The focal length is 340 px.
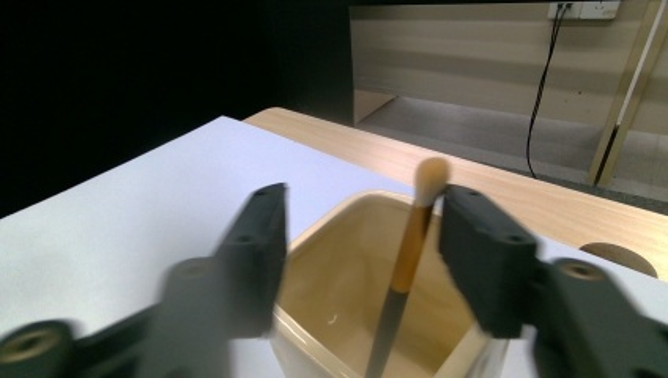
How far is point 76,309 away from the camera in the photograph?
11.00 inches

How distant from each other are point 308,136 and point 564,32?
39.81 inches

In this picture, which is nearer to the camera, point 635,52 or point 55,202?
point 55,202

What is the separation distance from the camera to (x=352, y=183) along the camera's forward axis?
36.6 centimetres

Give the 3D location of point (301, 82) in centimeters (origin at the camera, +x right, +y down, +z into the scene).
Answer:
(-11.5, -38.3, 124.4)

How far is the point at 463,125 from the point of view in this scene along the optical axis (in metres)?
1.691

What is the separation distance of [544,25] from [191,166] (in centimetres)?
116.8

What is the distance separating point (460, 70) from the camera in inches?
52.80

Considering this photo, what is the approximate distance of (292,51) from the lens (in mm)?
1167

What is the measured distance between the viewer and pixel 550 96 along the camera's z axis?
117.9 centimetres

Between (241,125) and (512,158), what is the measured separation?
1.282 metres

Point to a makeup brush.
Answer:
(410, 237)

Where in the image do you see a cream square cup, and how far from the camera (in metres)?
(331, 290), 0.178 metres

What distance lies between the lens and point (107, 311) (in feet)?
0.898

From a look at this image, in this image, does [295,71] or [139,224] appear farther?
[295,71]

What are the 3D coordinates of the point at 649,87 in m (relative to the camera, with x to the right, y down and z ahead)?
(0.941, -0.299, 1.011)

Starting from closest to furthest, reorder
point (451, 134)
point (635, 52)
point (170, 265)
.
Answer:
point (170, 265) → point (635, 52) → point (451, 134)

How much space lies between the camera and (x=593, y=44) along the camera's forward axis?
103.1 cm

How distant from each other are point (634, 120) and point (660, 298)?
1.176m
